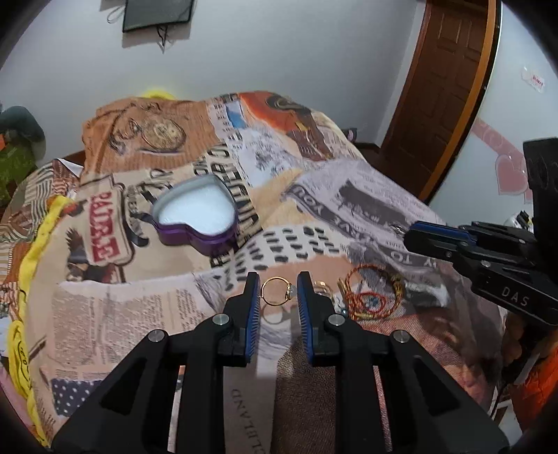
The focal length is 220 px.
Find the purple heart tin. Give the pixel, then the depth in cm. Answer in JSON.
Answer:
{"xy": [196, 219], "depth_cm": 21.7}

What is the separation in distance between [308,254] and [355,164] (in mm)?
284

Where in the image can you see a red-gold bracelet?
[371, 292]

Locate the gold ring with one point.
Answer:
[278, 292]

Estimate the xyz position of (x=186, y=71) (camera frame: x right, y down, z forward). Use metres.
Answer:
(-0.557, -0.920, 0.951)

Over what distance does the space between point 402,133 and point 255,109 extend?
171.9cm

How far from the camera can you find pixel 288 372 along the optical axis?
110mm

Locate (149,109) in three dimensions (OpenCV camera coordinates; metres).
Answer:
(-0.366, -0.325, 0.454)

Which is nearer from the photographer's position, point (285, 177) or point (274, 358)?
point (274, 358)

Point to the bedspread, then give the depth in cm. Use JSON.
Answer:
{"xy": [349, 196], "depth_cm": 30.8}

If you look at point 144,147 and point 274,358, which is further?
point 144,147

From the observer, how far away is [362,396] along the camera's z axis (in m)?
0.042

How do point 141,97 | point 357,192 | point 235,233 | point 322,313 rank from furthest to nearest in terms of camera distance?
point 141,97
point 357,192
point 235,233
point 322,313

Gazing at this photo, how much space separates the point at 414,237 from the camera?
137mm

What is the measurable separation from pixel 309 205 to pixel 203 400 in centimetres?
22.6

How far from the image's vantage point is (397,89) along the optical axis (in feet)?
5.120

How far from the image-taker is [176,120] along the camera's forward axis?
51.8cm

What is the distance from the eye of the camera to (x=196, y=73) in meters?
0.988

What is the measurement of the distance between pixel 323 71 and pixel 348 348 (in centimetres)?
173.6

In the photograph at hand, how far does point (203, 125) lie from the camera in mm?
559

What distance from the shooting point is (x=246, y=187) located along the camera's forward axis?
0.980ft
